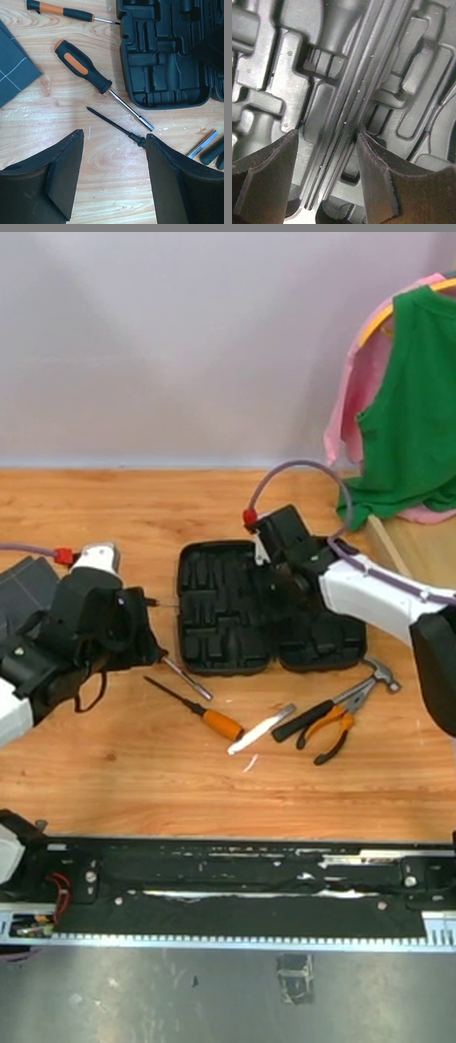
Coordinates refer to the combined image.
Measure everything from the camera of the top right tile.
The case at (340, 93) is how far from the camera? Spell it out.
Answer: One hundred thirty-six millimetres
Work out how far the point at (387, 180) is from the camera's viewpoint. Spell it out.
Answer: Sixty-nine millimetres
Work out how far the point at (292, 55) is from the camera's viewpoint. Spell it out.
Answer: One hundred thirty-one millimetres
